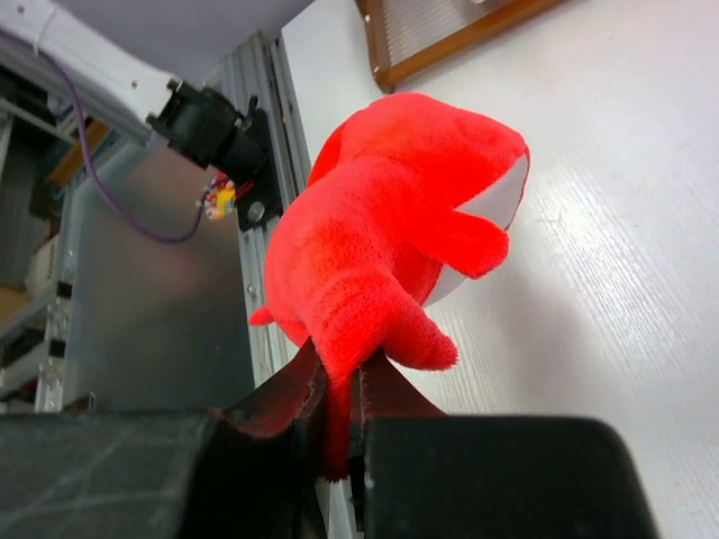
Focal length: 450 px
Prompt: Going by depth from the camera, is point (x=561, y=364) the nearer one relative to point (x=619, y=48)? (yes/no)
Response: Yes.

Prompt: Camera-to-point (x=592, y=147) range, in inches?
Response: About 14.9 in.

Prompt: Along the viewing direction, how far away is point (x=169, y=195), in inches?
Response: About 28.8 in.

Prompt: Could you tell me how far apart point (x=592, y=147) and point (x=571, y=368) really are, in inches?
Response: About 7.5 in.

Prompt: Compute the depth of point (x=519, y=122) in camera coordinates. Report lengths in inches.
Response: About 16.7 in.

